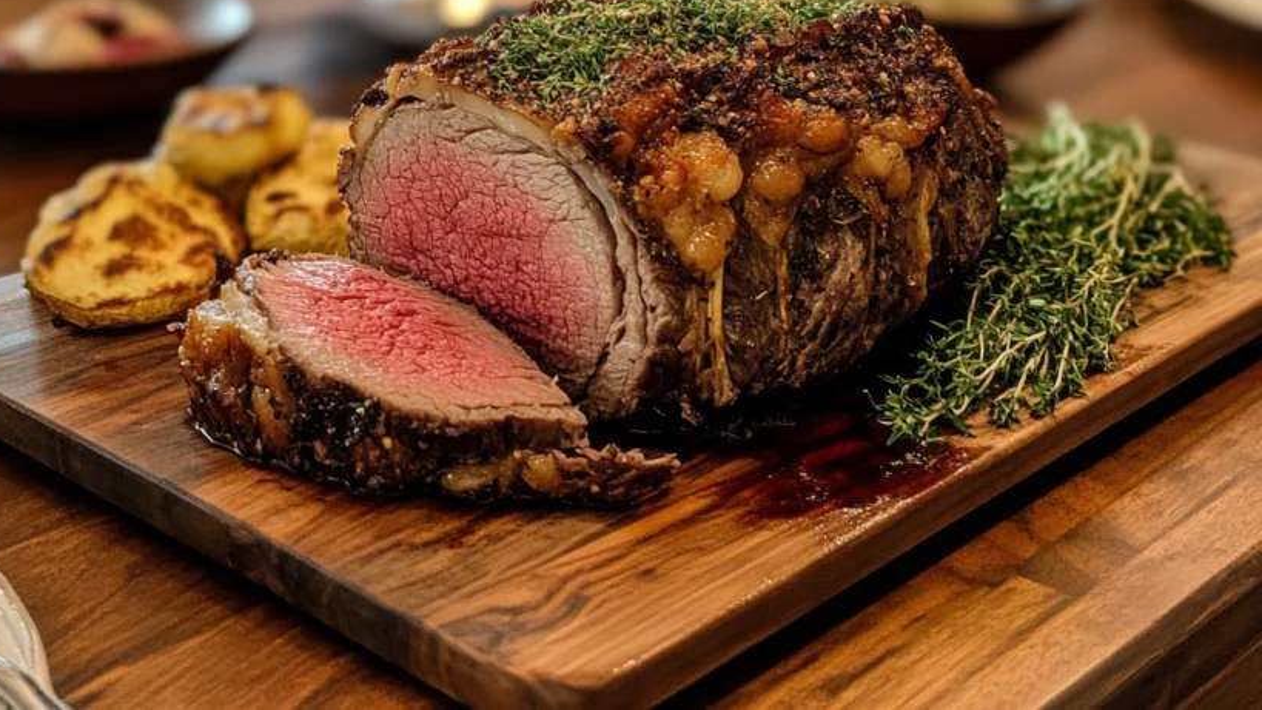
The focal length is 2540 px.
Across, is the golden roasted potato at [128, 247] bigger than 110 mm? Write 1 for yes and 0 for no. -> 0
